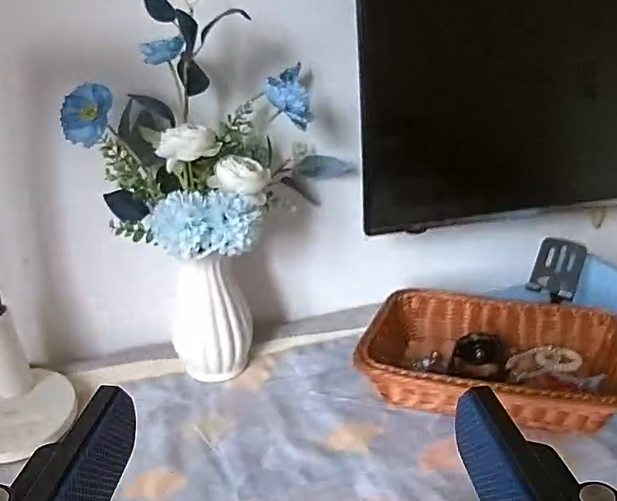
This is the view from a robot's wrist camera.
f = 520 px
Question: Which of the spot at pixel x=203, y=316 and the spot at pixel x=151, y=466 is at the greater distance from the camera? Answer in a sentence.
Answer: Checking the spot at pixel x=203, y=316 against the spot at pixel x=151, y=466, the farther from the camera turns out to be the spot at pixel x=203, y=316.

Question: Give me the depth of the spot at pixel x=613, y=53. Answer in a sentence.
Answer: The range from the camera to the spot at pixel x=613, y=53 is 59.1 centimetres.

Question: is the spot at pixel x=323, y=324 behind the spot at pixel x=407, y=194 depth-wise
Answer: yep

